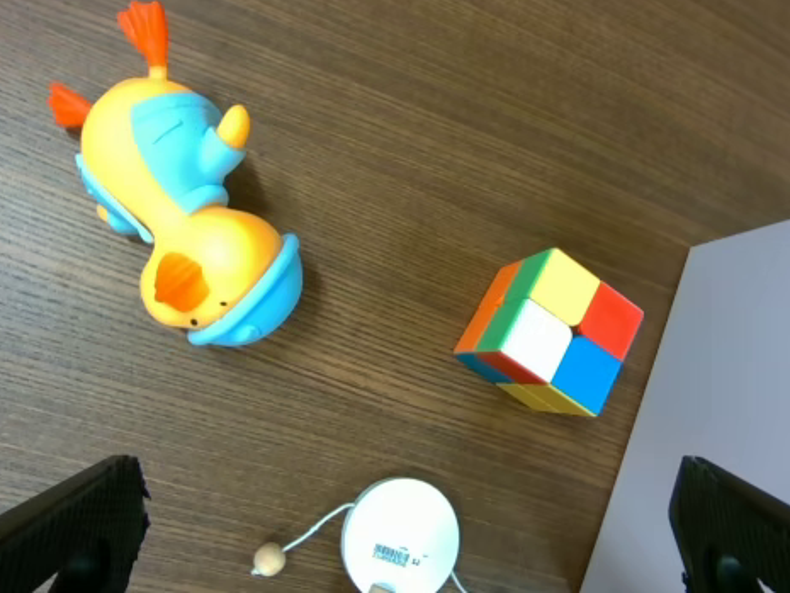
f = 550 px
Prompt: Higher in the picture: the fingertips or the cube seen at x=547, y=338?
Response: the cube seen at x=547, y=338

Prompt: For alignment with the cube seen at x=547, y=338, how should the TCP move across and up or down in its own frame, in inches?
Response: right: 2.1, down: 1.6

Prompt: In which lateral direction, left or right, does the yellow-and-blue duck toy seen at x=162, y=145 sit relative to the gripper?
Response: left

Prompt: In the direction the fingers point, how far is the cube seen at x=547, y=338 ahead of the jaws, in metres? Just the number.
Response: 0.114

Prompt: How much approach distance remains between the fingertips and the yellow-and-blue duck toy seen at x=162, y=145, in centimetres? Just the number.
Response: 11.6

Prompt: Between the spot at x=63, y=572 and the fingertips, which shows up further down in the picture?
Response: the spot at x=63, y=572

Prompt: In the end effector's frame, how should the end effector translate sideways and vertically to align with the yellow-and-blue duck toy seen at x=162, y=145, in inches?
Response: left: 3.3, up: 1.3

